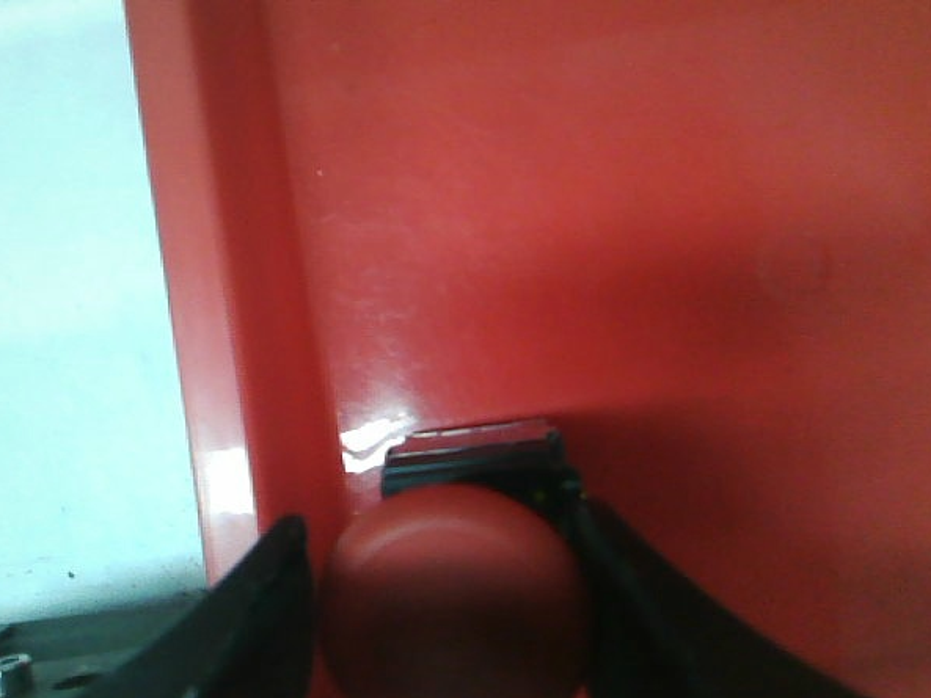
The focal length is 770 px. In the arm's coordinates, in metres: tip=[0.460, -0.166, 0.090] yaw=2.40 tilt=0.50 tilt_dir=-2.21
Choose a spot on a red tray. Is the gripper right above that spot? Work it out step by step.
Red tray: at (641, 223)
Where the gripper would land: (446, 569)
Error right in the image: about 0.043 m
Error up in the image: about 0.066 m
Image right, in the arm's axes = (cos(yaw), sin(yaw)) = (cos(2.40), sin(2.40)) = (-0.737, 0.675)
Image up, in the arm's axes = (-sin(yaw), cos(yaw)) = (-0.675, -0.737)
Move = error right * image right + error up * image up = 0.043 * (-0.737, 0.675) + 0.066 * (-0.675, -0.737) = (-0.076, -0.020) m
Target = tip + move = (0.460, -0.166) + (-0.076, -0.020) = (0.384, -0.186) m
Length of the move = sqrt((-0.076)^2 + (-0.020)^2) = 0.079 m
Lined up (within 0.02 m)? 0.079 >= 0.02, so no
